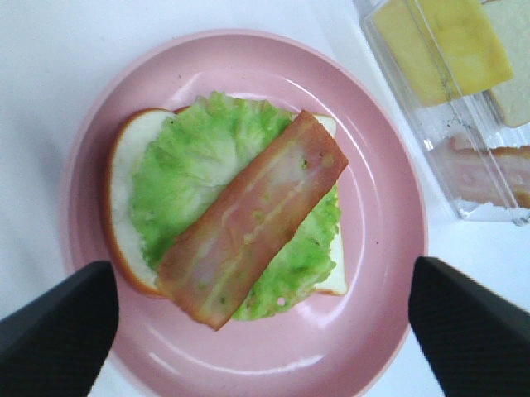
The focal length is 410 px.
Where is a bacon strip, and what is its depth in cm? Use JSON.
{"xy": [209, 272], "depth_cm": 19.6}
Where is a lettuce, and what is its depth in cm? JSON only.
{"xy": [203, 146], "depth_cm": 21.0}
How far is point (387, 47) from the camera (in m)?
0.30
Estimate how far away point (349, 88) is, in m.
0.26
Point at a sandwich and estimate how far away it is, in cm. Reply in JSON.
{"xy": [179, 196], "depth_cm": 20.1}
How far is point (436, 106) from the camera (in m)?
0.29
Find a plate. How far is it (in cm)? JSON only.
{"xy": [330, 346], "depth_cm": 24.5}
